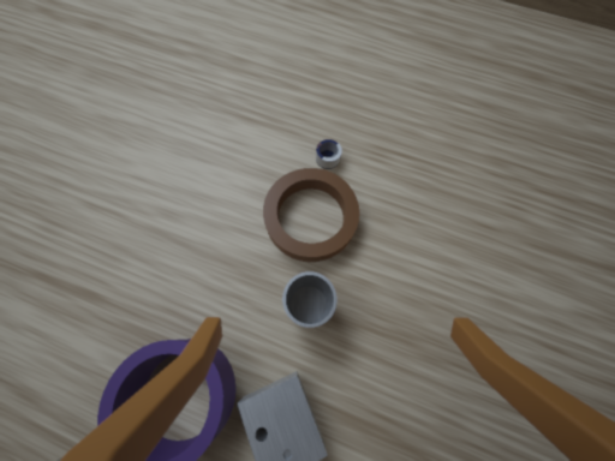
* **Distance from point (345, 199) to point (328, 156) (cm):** 7.5
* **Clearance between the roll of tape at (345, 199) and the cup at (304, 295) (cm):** 2.3
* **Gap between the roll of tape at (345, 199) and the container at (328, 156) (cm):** 1.5
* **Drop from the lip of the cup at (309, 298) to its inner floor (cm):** 5.1
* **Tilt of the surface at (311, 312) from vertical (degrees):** 89
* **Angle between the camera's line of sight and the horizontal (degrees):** 70
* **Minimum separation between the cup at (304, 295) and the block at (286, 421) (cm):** 4.1
